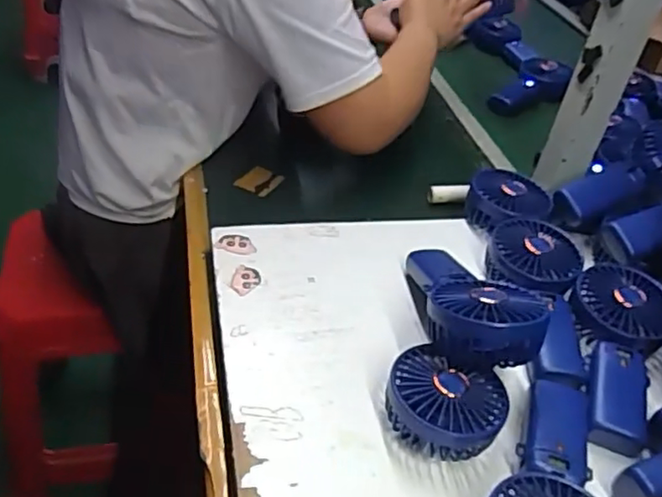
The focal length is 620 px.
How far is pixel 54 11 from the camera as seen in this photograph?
2.416 m

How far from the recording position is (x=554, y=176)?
71.9 centimetres

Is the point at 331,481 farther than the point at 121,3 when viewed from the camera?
No

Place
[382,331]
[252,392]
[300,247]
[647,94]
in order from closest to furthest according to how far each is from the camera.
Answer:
[252,392] → [382,331] → [300,247] → [647,94]

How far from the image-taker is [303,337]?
53.5 centimetres

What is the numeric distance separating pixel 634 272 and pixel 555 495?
26.6cm

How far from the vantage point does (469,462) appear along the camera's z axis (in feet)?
1.517

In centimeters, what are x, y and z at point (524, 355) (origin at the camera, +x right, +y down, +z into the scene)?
(14.4, 8.0, 47.1)

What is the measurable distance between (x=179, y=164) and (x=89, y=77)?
0.472ft

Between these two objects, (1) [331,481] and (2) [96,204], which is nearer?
(1) [331,481]

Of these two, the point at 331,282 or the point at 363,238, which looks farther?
the point at 363,238

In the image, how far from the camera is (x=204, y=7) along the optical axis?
2.101 ft

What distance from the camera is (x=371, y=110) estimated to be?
704 mm

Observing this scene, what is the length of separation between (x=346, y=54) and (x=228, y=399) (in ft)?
1.277

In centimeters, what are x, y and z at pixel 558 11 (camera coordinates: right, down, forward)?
(58.1, -60.8, 162.5)

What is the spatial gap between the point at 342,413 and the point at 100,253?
49.0cm

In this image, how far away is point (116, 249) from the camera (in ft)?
2.669

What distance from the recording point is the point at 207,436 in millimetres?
474

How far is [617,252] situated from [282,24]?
40.7 centimetres

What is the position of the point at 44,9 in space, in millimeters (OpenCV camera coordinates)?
(-1159, -967, 2424)

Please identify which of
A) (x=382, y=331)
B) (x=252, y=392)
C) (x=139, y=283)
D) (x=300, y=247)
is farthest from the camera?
(x=139, y=283)

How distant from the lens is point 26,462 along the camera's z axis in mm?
1092

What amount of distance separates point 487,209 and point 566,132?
0.127 metres
